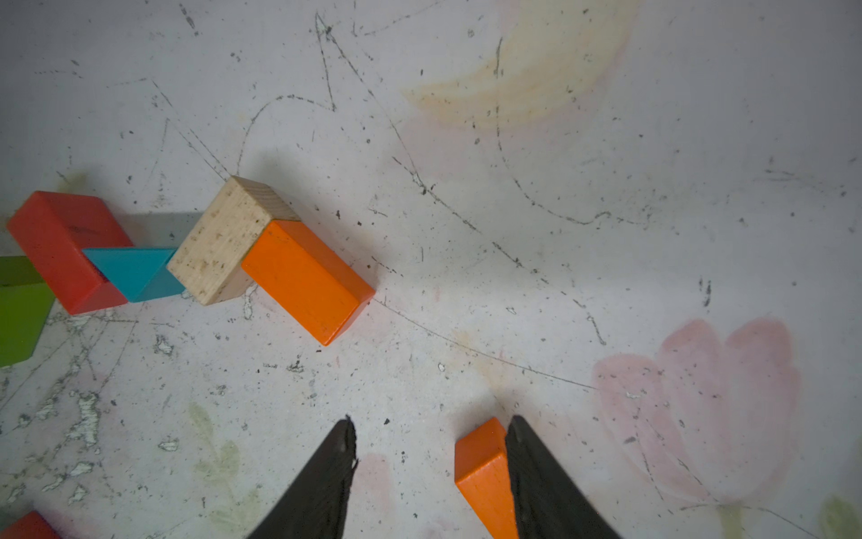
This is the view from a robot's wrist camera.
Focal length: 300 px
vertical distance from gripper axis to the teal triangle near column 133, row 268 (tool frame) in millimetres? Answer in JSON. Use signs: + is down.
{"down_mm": -15}
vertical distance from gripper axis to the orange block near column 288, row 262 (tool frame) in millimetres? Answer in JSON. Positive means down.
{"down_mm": -21}
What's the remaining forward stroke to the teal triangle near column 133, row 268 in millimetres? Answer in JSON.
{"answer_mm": 79}
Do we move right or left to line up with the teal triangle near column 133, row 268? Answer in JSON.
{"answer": "left"}
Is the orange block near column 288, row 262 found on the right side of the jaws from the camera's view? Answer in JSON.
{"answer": false}
